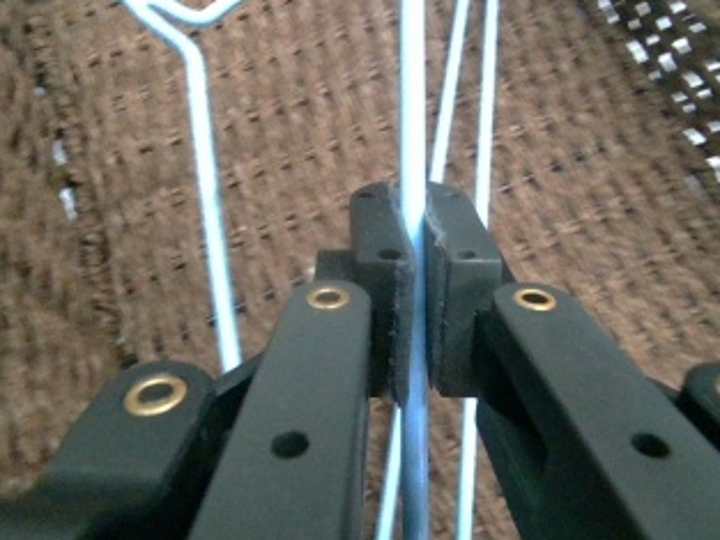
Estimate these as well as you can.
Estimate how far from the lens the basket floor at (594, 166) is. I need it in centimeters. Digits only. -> 21.0
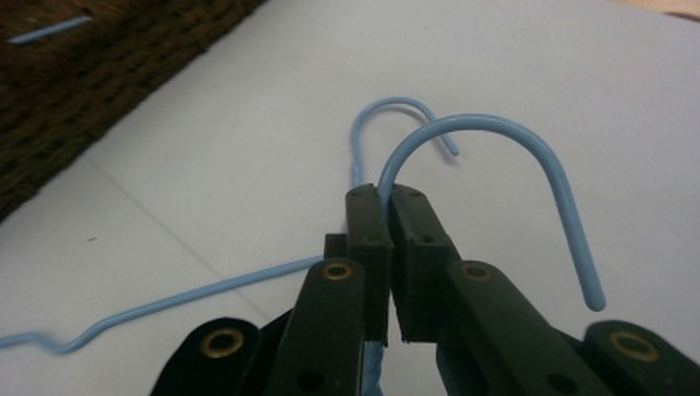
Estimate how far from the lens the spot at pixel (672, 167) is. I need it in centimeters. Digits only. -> 18.4
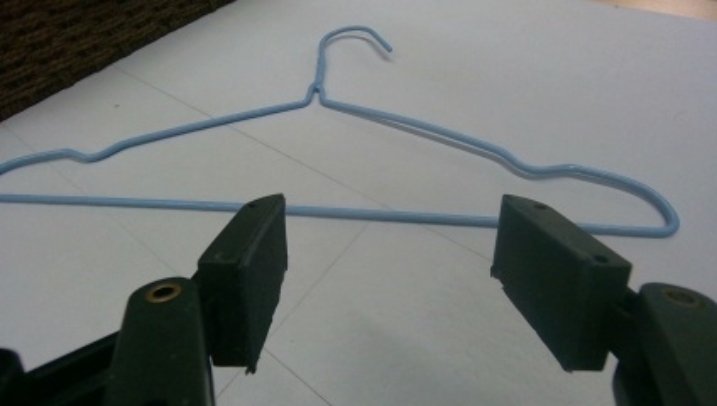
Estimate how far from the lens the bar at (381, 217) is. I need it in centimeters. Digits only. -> 19.6
